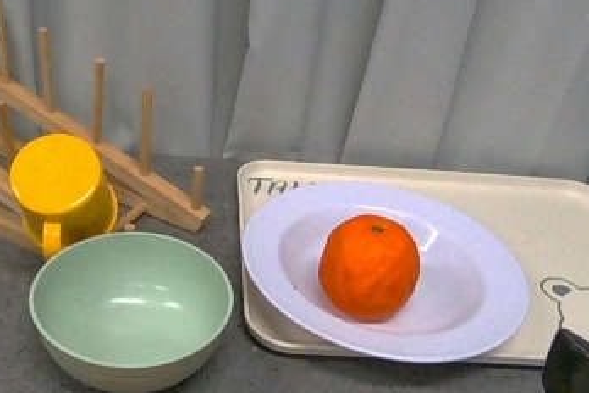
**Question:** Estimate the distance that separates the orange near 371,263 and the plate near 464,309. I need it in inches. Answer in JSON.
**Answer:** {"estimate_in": 4.3}

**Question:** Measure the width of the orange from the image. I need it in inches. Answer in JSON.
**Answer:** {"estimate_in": 2.9}

